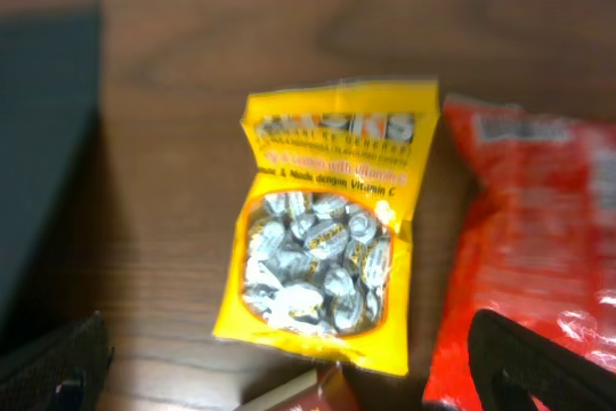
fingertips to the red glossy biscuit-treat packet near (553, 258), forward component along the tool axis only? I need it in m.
0.072 m in the pointing direction.

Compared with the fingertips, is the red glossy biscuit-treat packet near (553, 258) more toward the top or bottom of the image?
The red glossy biscuit-treat packet near (553, 258) is nearer the top of the image than the fingertips.

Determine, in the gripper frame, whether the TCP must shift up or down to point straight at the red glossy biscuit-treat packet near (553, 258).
Move the gripper down.

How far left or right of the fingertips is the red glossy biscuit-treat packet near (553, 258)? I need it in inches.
About 4.9 in right.

